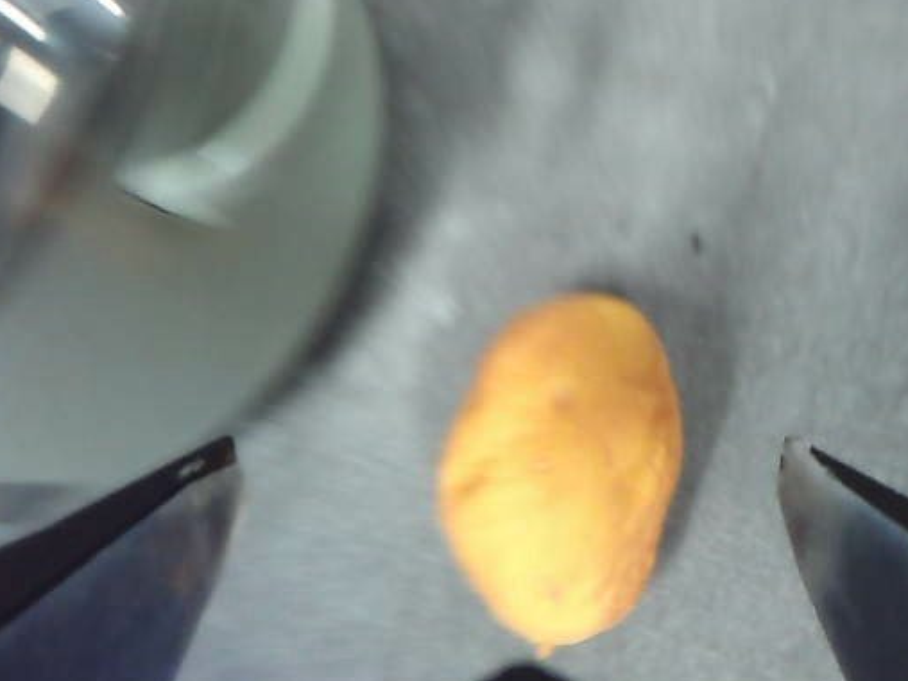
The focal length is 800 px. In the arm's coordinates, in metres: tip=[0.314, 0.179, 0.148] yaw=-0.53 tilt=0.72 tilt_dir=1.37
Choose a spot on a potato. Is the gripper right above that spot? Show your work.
Potato: at (559, 465)
Spot straight below the gripper: (582, 488)
Offset right in the image ≈ -0.006 m
Offset up in the image ≈ 0.006 m
Image right, in the arm's axes = (cos(yaw), sin(yaw)) = (cos(-0.53), sin(-0.53)) = (0.863, -0.506)
Image up, in the arm's axes = (-sin(yaw), cos(yaw)) = (0.506, 0.863)
Move = offset right × image right + offset up × image up = -0.006 × (0.863, -0.506) + 0.006 × (0.506, 0.863) = (-0.002, 0.008) m
Goal = tip + move = (0.314, 0.179) + (-0.002, 0.008) = (0.312, 0.187) m
Distance to move = √((-0.002)² + 0.008²) = 0.008 m
Lined up (within 0.02 m)? 0.008 < 0.02, so yes
